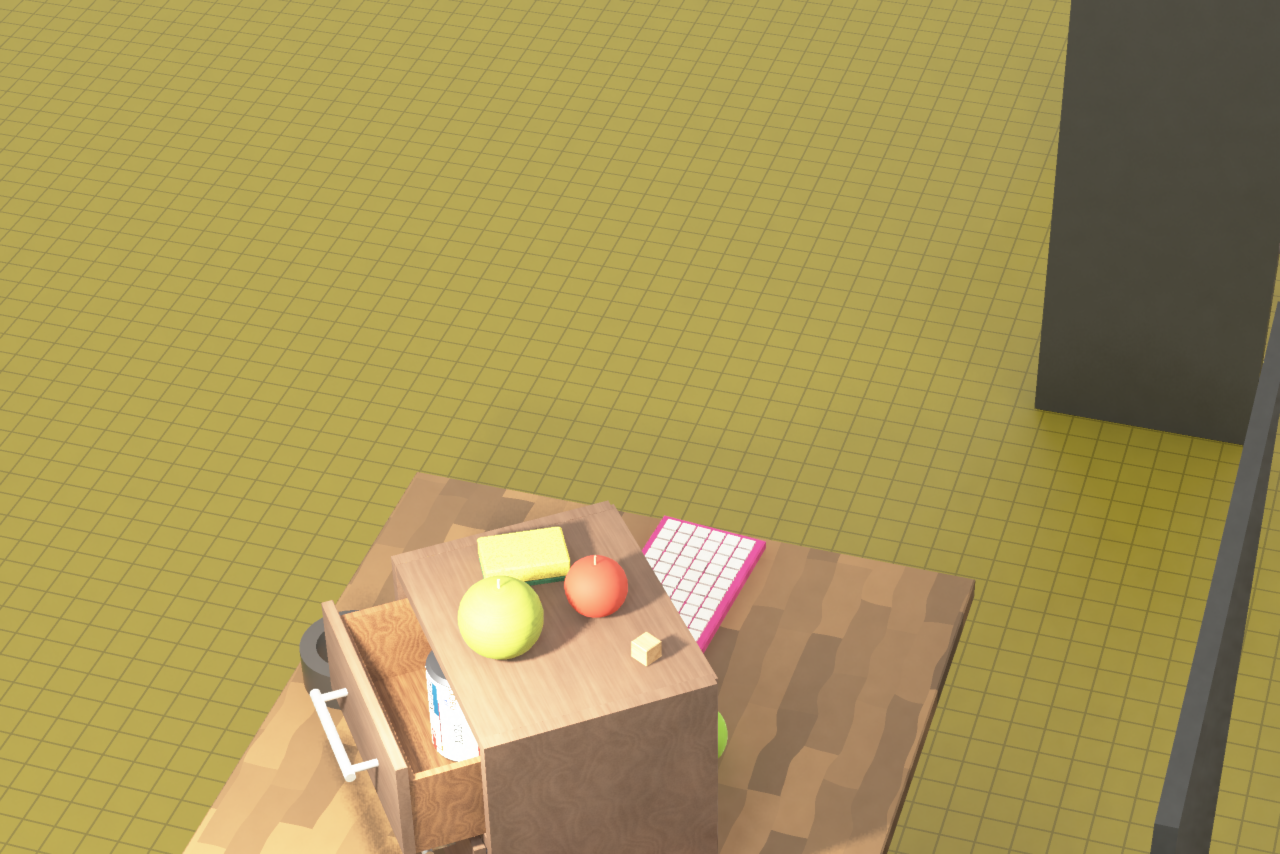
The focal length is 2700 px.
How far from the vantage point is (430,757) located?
2.711 m

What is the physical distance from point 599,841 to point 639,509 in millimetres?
1613

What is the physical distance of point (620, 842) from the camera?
267.5 cm

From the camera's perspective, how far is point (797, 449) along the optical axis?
4365 mm

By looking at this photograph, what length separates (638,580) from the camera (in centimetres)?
271.6

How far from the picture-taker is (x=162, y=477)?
14.227ft

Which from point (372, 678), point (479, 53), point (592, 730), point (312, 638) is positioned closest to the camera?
point (592, 730)

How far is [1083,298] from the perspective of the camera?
427.5cm

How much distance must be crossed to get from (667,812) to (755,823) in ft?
0.642

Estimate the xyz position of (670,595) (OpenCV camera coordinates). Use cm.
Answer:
(3.5, 19.4, 310.8)

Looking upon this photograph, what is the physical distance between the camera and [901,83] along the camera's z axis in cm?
526.7

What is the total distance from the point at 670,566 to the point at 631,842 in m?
0.530

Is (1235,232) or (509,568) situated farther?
(1235,232)

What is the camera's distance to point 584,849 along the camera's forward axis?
104.80 inches

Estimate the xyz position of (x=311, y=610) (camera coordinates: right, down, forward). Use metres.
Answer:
(-0.496, 0.277, 4.076)

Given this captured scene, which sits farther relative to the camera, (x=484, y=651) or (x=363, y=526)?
(x=363, y=526)

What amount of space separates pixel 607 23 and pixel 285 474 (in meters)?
1.532
